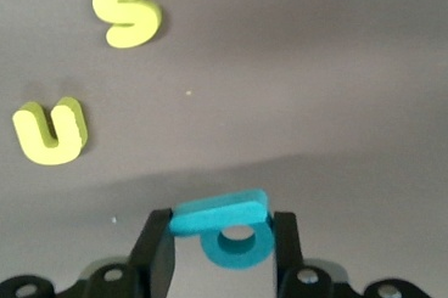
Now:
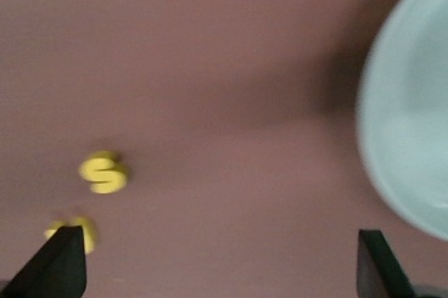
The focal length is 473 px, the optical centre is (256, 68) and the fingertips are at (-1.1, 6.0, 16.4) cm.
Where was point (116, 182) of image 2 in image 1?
[141, 28]
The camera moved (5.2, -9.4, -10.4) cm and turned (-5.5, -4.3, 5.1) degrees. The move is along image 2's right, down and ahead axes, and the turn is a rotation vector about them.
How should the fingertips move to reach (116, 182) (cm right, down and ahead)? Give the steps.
Match in image 1: (141, 28)
Lens distortion: small
With the camera's turn undone = (141, 28) rotated by (5.5, 4.3, -5.1) degrees = (172, -8)
Shift in y = -8 − 182 = -190 px
Pixels from centre = -8 − 68 = -76 px
Depth = (focal length × move down − pixels from centre × move ahead) / shift = (473 × (-9.4) − (-76) × (-10.4)) / (-190) = (-4446.2 − 790.4) / (-190) = -5236.6 / (-190) = 27.6 cm
Right of the camera = (x − centre x) × depth / focal length = (116 − 256) × 27.6 / 473 = -8.2 cm
Down from the camera = (y − centre y) × depth / focal length = (182 − 68) × 27.6 / 473 = 6.7 cm
From the fingertips = (right, down, depth) − fingertips = (-8.2, 6.7, 27.6) − (-1.1, 6.0, 16.4) = (-7.1, 0.7, 11.2) cm
Between the fingers? no
